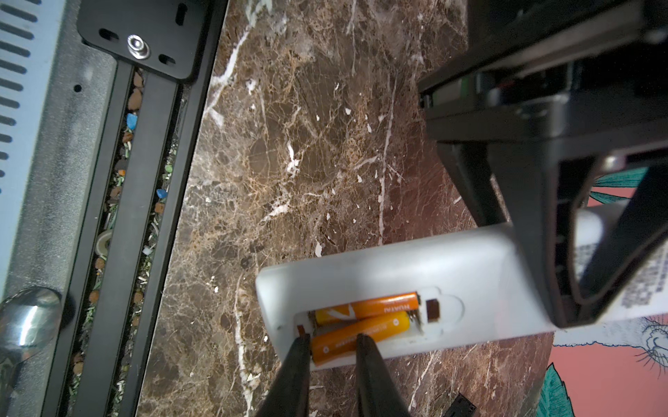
**Question:** I want to know how far point (507, 139) is from the camera. Report lengths in cm. Use a full sentence.
**Answer:** Point (507, 139) appears at a camera distance of 6.6 cm.

**Question:** I'd like to know the distance between point (136, 228) and point (114, 357). Report lengths in cm. Use a full sentence.
**Answer:** The distance of point (136, 228) from point (114, 357) is about 10.2 cm.

**Question:** Please report the distance between the lens and point (81, 368). Report lengths in cm. Use a full sentence.
**Answer:** In this image, the depth of point (81, 368) is roughly 19.0 cm.

**Question:** How far into the scene is point (468, 28), counting from the camera in cm? Use a full sentence.
**Answer:** Relative to the camera, point (468, 28) sits at a depth of 8.3 cm.

**Question:** depth of point (498, 232)
Report lengths in cm. Use a full sentence.
**Answer:** In this image, the depth of point (498, 232) is roughly 9.3 cm.

**Question:** Distance of point (501, 403) from the lens in cm? Use a full sentence.
**Answer:** Seen from the camera, point (501, 403) lies at a depth of 44.1 cm.

